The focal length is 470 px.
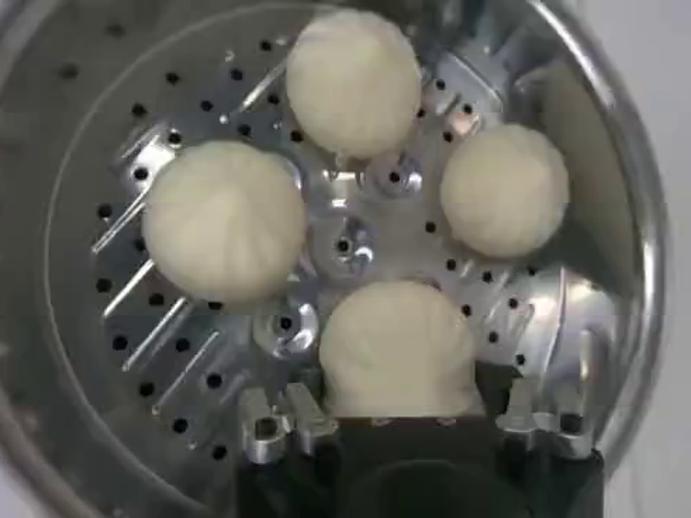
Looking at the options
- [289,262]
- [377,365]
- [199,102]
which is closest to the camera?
[377,365]

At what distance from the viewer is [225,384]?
23.3cm

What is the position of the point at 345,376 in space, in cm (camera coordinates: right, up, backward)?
(0.0, -5.0, -20.0)

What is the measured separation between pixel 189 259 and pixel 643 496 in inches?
19.40

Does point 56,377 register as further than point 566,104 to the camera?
No

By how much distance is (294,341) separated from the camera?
0.245m

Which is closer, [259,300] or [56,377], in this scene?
[56,377]

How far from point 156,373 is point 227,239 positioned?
3.00 inches

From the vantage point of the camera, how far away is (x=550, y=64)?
24.4 centimetres

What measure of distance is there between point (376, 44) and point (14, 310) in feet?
0.643

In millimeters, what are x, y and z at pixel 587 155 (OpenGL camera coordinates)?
(130, 56, -241)

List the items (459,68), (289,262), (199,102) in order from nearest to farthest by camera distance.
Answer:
(289,262) < (199,102) < (459,68)

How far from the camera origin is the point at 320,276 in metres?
0.255

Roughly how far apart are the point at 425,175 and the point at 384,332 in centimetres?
11.7

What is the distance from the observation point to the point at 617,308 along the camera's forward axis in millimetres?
224

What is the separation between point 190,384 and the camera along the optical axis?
0.229 meters

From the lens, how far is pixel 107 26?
218 millimetres

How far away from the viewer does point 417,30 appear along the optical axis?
0.927 ft

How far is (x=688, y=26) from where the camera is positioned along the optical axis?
40.2cm

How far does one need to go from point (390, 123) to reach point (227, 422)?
0.170 meters

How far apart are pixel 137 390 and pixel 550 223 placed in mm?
226

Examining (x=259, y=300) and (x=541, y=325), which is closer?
(x=259, y=300)

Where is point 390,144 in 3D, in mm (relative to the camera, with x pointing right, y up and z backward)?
(24, 61, -249)
